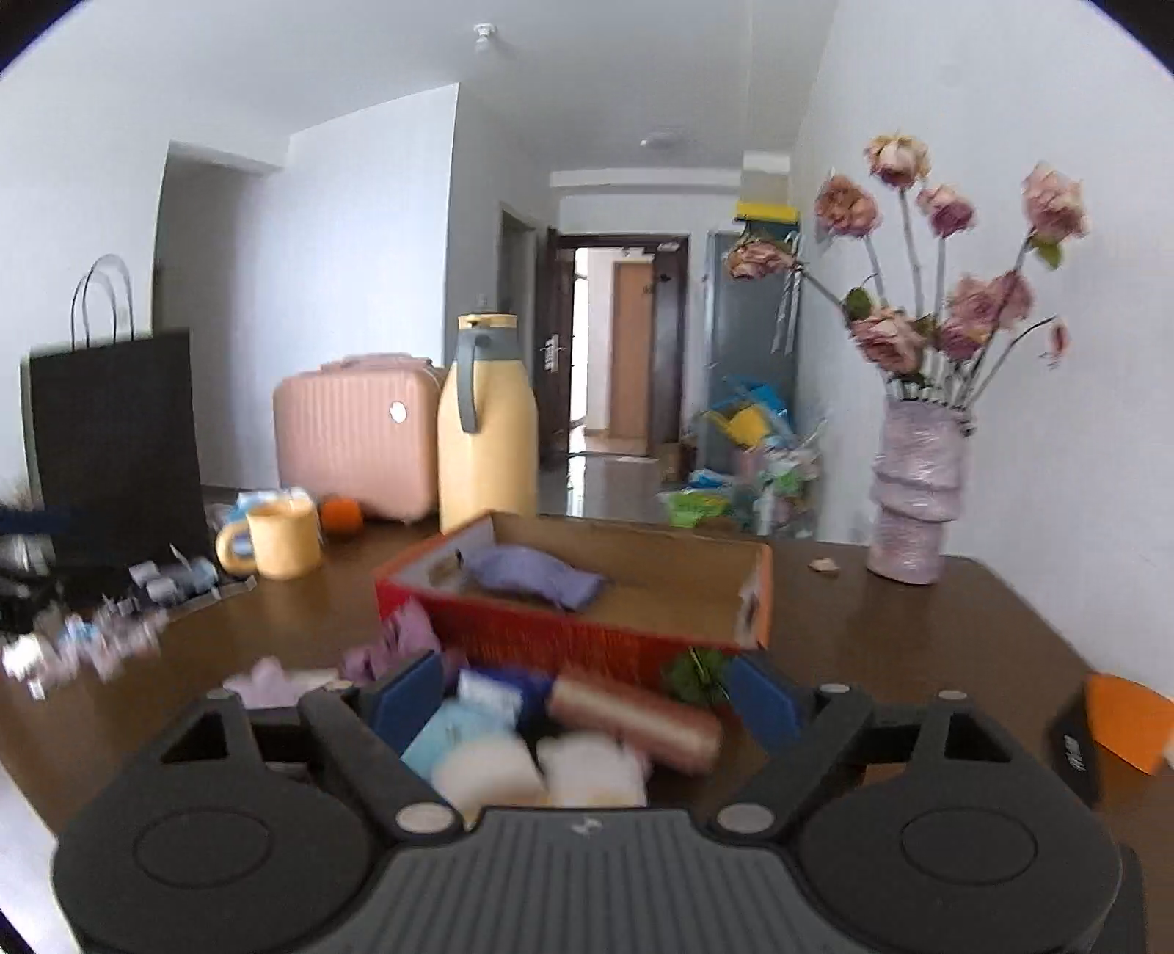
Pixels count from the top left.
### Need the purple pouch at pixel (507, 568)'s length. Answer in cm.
15.5 cm.

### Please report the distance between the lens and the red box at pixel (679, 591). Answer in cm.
60.7 cm or so.

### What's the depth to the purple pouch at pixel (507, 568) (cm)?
The camera is 57.2 cm from the purple pouch at pixel (507, 568).

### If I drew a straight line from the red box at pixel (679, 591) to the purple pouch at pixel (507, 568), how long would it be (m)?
It comes to 0.193 m.

